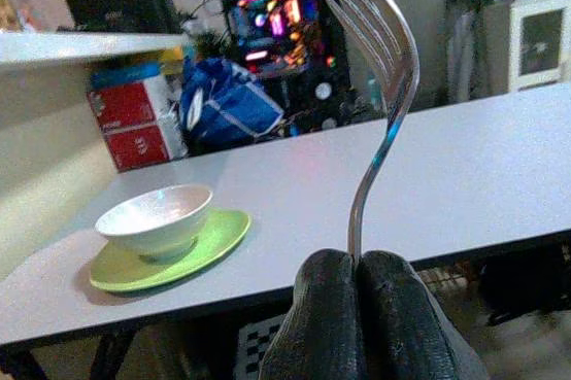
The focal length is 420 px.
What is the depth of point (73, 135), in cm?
91.8
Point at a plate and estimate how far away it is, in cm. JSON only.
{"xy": [119, 270], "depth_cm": 52.0}
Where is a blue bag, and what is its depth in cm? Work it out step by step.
Pixel: (226, 108)
Edges: (180, 102), (274, 102)
Size in pixels = 274 - 180 = 94 px
Real size ≈ 24.0 cm
Depth = focal length × real size / size in pixels = 420 × 24.0 / 94 = 107.2 cm
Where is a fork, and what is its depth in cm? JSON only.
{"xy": [381, 34], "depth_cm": 10.4}
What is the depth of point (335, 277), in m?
0.082
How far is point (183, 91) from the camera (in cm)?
108.4
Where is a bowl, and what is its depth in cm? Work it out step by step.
Pixel: (150, 235)
Edges: (106, 237), (210, 211)
Size in pixels = √((210 - 106)² + (237 - 211)²) = 107 px
Real size ≈ 12.0 cm
Depth = focal length × real size / size in pixels = 420 × 12.0 / 107 = 47.1 cm
